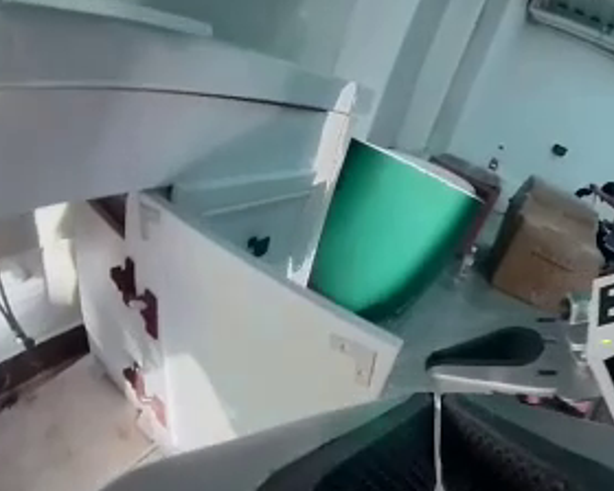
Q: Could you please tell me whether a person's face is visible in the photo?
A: No, there is no person's face visible in the photo.
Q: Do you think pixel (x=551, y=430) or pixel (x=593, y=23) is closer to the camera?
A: pixel (x=551, y=430)
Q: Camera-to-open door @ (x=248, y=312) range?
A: 27 cm
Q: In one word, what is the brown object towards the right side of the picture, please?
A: Box
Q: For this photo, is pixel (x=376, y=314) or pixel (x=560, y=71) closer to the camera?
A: pixel (x=376, y=314)
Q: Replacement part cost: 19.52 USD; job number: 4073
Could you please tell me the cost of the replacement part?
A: 19.52 USD
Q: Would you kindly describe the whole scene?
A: The tilted view shows a room with pale walls and white furniture, including a panel that looks like an open cabinet door. A green tub stands near the middle, with a brown cardboard box to its right. Part of the dark gripper appears along the bottom edge.
